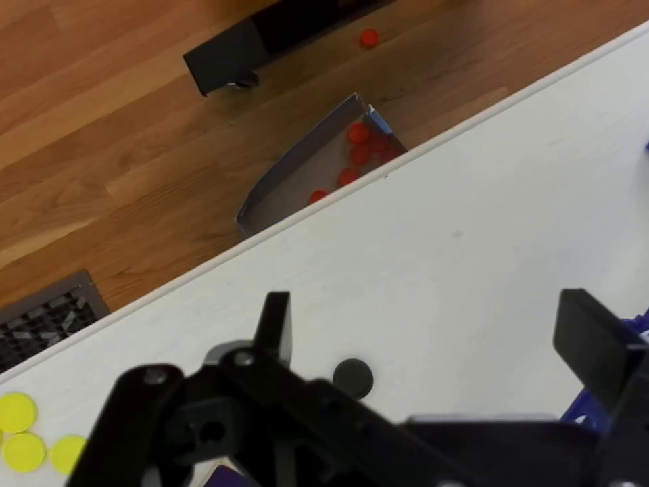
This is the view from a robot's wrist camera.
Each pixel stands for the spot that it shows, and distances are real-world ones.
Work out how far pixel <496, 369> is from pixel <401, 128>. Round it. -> 0.68 m
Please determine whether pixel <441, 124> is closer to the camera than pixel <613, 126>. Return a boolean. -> False
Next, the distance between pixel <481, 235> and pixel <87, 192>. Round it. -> 0.89 m
